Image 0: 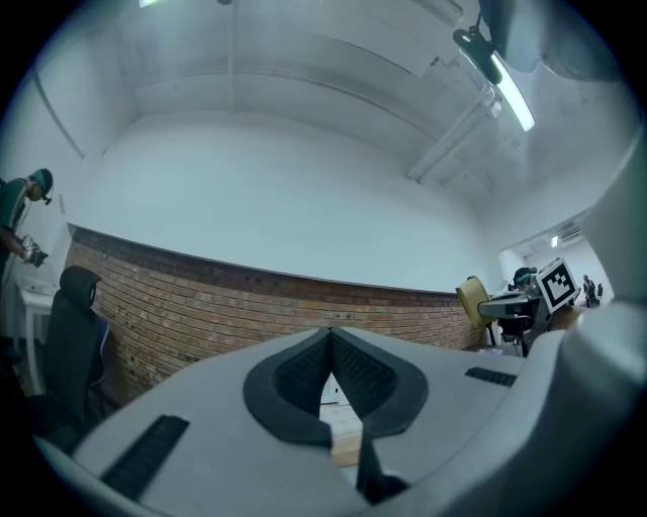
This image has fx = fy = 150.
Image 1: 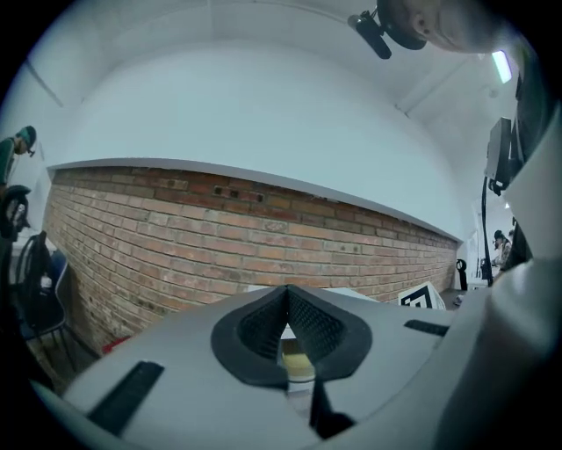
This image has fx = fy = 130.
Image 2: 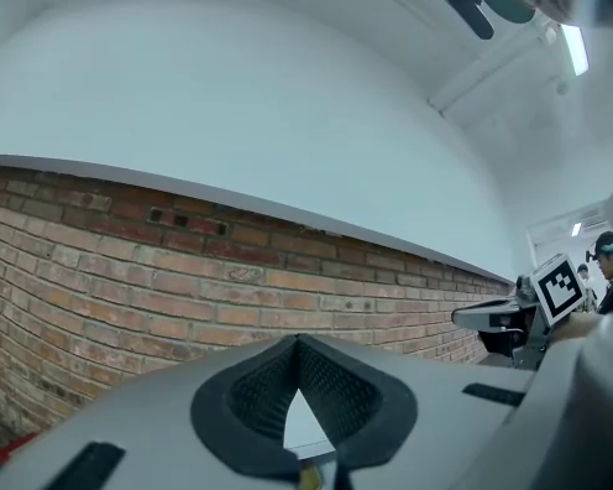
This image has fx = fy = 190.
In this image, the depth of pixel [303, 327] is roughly fifty-five centimetres.
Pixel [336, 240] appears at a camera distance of sixty-seven centimetres.
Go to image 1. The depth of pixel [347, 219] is sixty-nine centimetres.
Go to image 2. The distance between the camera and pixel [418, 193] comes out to seventy-three centimetres.
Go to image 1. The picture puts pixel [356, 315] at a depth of six centimetres.
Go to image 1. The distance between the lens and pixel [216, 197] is fifty-six centimetres.
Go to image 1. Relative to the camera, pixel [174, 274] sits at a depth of forty-six centimetres.
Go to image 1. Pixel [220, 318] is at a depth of six centimetres.
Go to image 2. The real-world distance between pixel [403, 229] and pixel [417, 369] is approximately sixty-five centimetres.
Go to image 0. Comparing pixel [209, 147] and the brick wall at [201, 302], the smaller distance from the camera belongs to the brick wall at [201, 302].
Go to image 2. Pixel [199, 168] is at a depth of thirty-eight centimetres.
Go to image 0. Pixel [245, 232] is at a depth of eighty-nine centimetres.
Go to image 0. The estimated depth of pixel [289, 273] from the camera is ninety centimetres.
